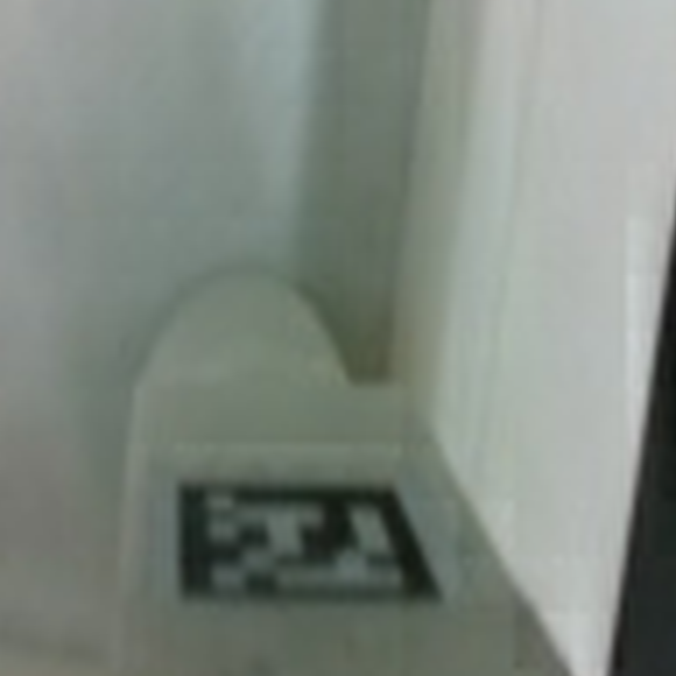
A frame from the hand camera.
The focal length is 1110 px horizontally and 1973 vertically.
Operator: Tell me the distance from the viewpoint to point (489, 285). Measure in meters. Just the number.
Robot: 0.137
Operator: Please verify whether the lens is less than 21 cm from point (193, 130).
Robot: Yep
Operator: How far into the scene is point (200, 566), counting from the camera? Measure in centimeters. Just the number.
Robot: 8.8
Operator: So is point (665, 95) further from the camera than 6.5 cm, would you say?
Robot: Yep
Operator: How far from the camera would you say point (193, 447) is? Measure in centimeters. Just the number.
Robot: 11.0
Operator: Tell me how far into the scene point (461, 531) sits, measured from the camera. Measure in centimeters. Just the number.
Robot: 9.6
